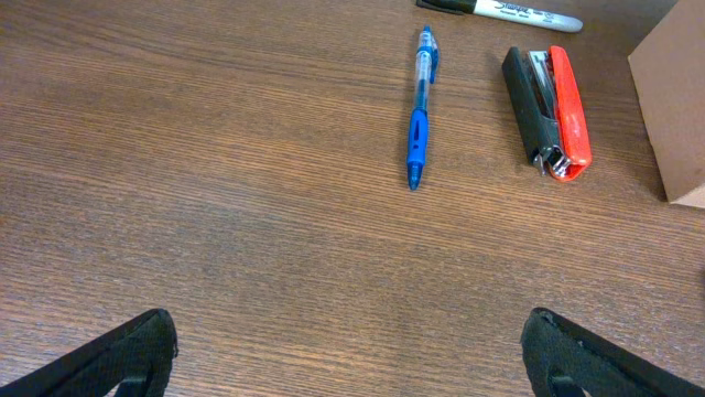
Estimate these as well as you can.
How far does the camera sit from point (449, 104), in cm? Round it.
25 cm
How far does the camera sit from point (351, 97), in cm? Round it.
25 cm
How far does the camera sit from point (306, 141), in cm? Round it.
23 cm
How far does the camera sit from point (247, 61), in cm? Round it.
26 cm
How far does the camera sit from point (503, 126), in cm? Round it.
24 cm
